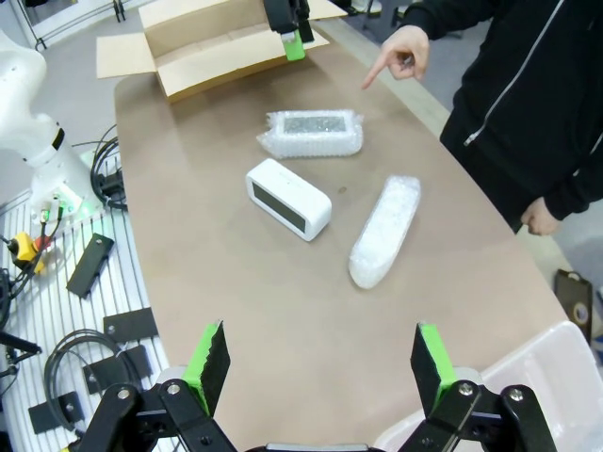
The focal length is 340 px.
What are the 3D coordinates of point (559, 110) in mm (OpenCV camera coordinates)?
(461, -220, 457)

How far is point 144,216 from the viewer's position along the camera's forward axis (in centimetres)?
55.5

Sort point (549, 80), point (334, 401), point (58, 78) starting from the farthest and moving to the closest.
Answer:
point (58, 78)
point (549, 80)
point (334, 401)

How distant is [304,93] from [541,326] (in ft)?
2.116

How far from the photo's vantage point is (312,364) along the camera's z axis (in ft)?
1.425

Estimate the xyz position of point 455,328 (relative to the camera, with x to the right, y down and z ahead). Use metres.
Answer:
(0.225, 0.138, 0.451)

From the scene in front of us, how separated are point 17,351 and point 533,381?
97.8cm

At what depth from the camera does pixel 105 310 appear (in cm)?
61.8

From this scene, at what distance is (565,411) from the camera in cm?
35.8

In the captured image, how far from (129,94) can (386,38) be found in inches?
88.05

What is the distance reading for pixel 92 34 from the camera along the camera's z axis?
9.270 ft

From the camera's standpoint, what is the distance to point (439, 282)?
0.487m

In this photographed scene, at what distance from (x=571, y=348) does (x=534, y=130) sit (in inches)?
15.80

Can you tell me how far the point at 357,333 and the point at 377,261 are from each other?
109 millimetres

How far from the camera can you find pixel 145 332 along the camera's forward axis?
0.585 metres

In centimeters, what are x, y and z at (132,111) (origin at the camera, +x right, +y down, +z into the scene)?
(-39.4, -28.6, 69.6)

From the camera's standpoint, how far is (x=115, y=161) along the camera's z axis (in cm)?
78.3

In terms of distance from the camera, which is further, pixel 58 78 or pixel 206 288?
pixel 58 78

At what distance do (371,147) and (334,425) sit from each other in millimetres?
476

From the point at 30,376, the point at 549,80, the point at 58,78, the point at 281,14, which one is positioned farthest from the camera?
the point at 58,78

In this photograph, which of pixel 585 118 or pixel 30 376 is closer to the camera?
pixel 585 118

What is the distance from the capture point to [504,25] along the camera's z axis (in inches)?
18.56

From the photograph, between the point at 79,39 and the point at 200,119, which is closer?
the point at 200,119
